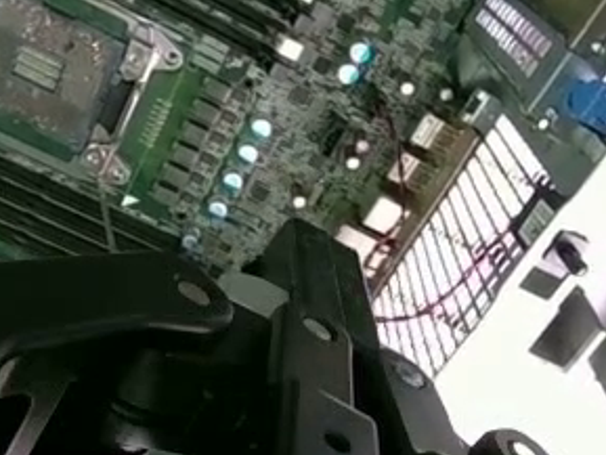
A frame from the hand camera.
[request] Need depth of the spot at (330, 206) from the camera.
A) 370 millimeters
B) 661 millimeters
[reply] A
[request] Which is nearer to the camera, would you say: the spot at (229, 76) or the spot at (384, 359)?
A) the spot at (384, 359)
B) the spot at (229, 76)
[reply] A
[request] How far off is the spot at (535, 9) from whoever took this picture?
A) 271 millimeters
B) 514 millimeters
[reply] A
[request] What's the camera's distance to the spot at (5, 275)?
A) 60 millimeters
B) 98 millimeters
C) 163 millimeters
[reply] B
